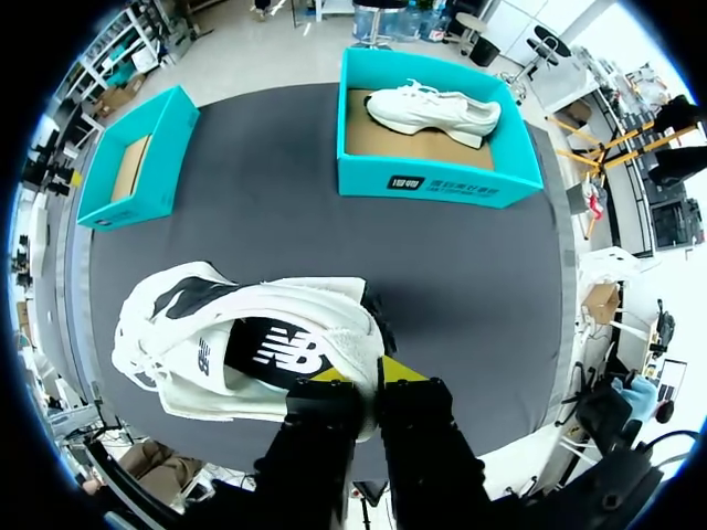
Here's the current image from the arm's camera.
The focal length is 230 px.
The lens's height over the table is 41.7 cm.
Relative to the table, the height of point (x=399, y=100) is 7.1 cm.
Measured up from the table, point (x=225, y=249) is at 0.0 cm.
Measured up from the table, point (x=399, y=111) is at 6.2 cm.
